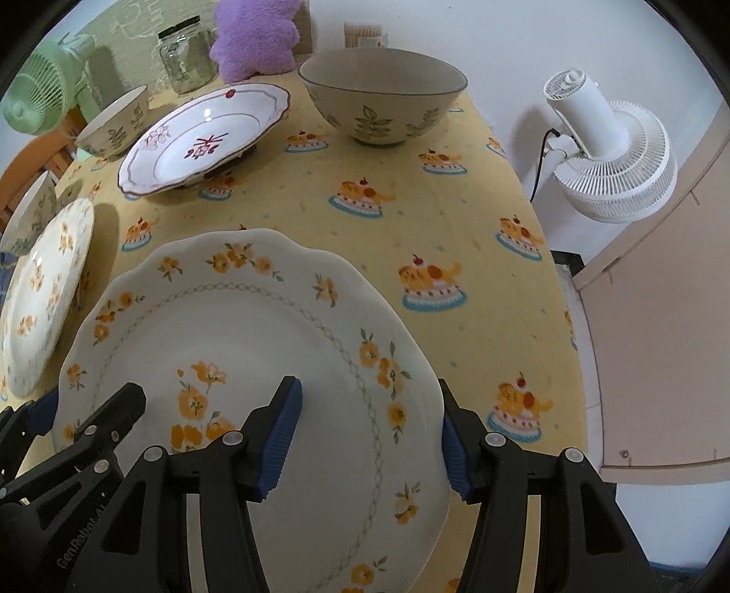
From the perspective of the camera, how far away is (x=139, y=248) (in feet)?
0.54

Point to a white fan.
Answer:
(607, 150)

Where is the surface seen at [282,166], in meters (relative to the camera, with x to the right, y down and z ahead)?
(-0.063, -0.114, 0.192)

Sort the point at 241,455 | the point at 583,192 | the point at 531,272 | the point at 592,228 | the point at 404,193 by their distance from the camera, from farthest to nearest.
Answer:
the point at 592,228 → the point at 583,192 → the point at 404,193 → the point at 531,272 → the point at 241,455

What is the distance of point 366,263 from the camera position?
0.16 m

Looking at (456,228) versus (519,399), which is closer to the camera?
(519,399)

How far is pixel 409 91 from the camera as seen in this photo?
125 mm

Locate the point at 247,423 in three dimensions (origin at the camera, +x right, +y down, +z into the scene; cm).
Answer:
(-3.8, 3.6, 8.2)

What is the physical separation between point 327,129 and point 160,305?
19.8cm

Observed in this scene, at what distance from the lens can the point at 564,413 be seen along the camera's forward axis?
12.7cm

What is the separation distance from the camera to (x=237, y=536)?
41mm

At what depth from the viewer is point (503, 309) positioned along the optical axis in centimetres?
15.0

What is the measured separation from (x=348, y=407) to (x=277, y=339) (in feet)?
0.15

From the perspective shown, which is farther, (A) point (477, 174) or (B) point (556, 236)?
(B) point (556, 236)

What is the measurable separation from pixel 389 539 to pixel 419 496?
22 mm

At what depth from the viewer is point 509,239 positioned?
0.557 ft

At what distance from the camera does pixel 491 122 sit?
1.482ft
